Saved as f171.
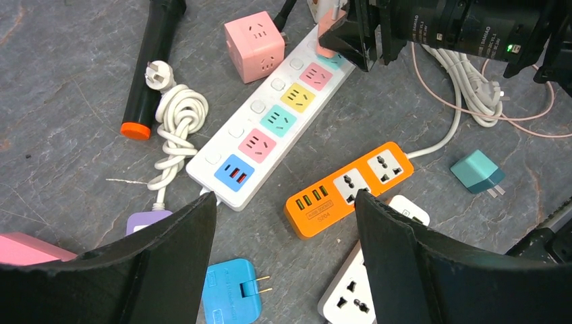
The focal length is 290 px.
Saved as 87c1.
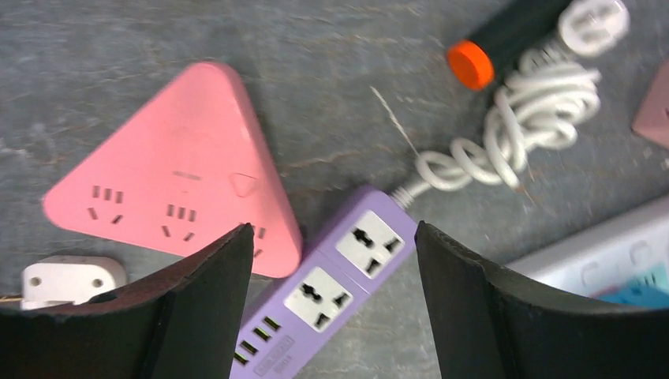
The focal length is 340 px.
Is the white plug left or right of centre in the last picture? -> right
